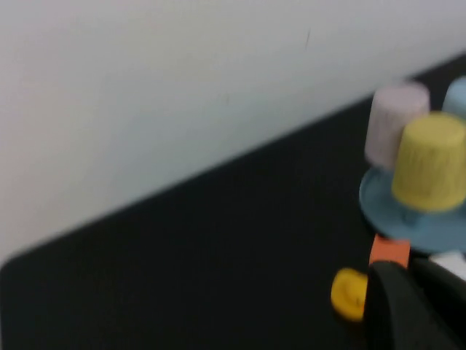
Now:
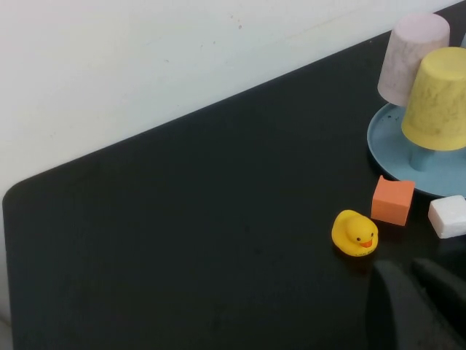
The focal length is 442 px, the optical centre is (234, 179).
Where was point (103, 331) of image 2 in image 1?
out of view
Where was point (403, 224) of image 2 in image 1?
hidden
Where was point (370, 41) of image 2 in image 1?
[355, 105]
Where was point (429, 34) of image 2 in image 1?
[410, 102]
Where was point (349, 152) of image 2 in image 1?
[344, 214]
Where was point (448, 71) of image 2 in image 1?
[430, 137]
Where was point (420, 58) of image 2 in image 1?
[402, 126]
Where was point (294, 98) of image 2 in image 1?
[286, 162]
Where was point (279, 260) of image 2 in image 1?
[282, 329]
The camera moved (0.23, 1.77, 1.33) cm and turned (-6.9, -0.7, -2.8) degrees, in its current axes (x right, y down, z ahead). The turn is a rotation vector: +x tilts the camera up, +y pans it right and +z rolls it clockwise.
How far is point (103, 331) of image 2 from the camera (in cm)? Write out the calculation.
Match in image 1: out of view, so can't triangulate
Depth ≈ 45.6 cm
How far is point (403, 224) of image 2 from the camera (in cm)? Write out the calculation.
Match in image 1: hidden, so can't triangulate
Depth ≈ 48.7 cm
